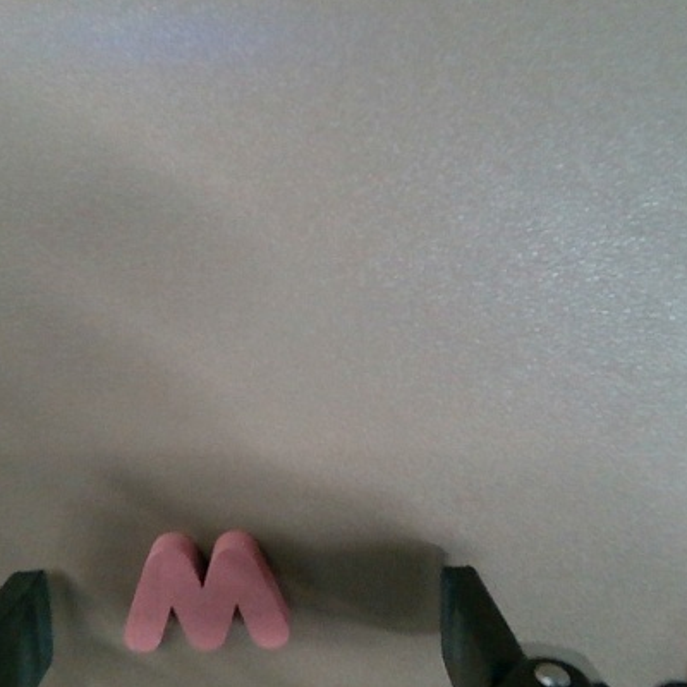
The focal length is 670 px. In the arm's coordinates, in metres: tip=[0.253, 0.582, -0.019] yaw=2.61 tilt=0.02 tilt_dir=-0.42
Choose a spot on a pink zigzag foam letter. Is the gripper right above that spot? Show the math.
Pink zigzag foam letter: at (239, 583)
Spot straight below the gripper: (246, 577)
Gap right in the image ≈ 0.001 m
Gap up in the image ≈ 0.009 m
Image right, in the arm's axes = (cos(yaw), sin(yaw)) = (cos(2.61), sin(2.61)) = (-0.862, 0.507)
Image up, in the arm's axes = (-sin(yaw), cos(yaw)) = (-0.507, -0.862)
Move = gap right × image right + gap up × image up = 0.001 × (-0.862, 0.507) + 0.009 × (-0.507, -0.862) = (-0.005, -0.007) m
Goal = tip + move = (0.253, 0.582) + (-0.005, -0.007) = (0.248, 0.575) m
Distance to move = √((-0.005)² + (-0.007)²) = 0.009 m
Lined up (within 0.02 m)? 0.009 < 0.02, so yes
